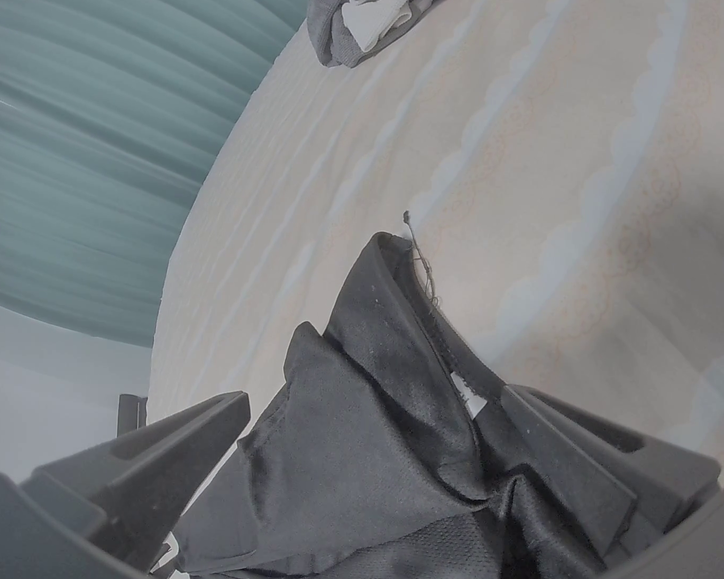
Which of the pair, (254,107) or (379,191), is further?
(254,107)

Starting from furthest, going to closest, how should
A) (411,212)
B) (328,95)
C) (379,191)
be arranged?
(328,95) → (379,191) → (411,212)

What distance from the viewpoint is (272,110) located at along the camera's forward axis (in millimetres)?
494

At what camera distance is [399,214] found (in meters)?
0.16

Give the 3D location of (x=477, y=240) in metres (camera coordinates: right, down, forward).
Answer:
(0.054, -0.022, 0.120)

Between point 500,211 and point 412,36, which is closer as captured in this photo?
point 500,211

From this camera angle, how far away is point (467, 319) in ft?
0.38

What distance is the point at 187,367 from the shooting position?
457 millimetres

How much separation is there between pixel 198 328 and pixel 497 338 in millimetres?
491

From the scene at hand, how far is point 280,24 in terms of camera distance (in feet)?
3.07

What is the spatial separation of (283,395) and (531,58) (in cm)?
26.6

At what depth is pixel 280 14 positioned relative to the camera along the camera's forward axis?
0.90 metres

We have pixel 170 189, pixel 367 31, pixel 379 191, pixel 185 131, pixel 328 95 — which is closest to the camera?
pixel 379 191

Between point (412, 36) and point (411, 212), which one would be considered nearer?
point (411, 212)

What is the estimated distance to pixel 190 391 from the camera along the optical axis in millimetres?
411

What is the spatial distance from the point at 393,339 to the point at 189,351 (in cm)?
48.7

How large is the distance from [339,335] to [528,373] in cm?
9.7

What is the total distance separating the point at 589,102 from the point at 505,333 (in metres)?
0.12

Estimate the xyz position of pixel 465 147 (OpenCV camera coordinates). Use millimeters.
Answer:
(57, -78, 133)

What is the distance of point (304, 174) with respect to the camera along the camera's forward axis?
0.886 feet

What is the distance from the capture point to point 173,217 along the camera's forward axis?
143.8 centimetres

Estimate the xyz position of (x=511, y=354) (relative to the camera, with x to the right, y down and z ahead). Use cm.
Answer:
(5.9, 2.7, 10.0)

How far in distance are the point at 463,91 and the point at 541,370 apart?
0.16 metres
